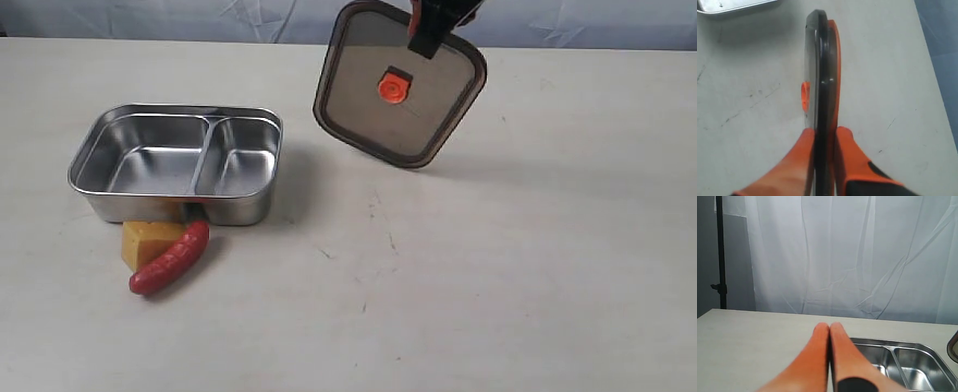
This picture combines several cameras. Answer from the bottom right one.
Q: In which lateral direction, left or right, does the box @ 909,347 sit relative to the gripper?
A: Right
Q: quick one: wrist camera frame, up or down for the fingers to point at the box @ 909,347
A: Down
Q: Along the gripper's pointing direction, would the box @ 909,347 lie beyond a 38 centimetres advance? Return a boolean.
A: False
